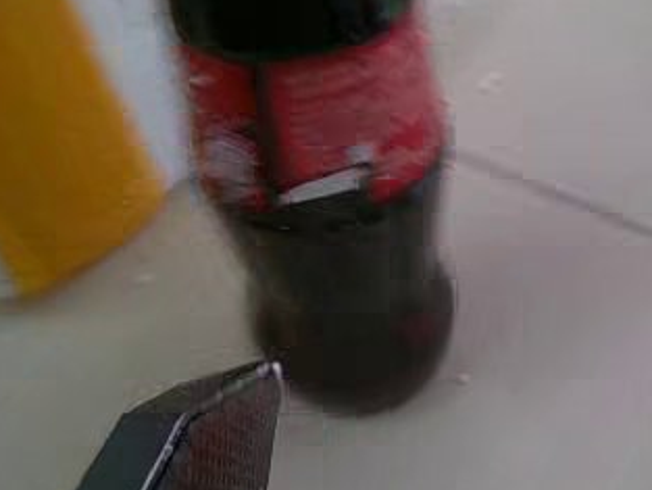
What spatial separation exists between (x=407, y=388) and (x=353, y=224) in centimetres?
7.5

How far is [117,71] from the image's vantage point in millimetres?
252

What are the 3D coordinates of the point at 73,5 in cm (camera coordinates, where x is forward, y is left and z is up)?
(23.3, 6.4, 6.1)

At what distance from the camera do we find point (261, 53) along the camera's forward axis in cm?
15.0

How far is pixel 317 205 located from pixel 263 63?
0.099 ft

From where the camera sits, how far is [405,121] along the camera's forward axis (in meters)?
0.165

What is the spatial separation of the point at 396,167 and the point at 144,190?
12.8 centimetres

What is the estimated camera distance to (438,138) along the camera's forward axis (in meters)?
0.178

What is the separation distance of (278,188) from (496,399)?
0.099 meters

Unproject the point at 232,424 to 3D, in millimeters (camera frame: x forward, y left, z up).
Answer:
(84, 9, -18)

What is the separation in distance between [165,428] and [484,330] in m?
0.179

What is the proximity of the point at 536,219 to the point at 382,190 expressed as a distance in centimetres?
11.7

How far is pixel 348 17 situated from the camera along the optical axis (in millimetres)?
149

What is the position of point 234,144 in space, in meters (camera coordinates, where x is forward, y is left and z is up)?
(0.164, 0.017, 0.019)

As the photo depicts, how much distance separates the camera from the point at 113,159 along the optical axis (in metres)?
0.261

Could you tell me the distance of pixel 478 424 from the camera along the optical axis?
0.221 metres

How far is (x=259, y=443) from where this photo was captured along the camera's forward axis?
9.2 cm

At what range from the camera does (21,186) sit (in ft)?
0.793
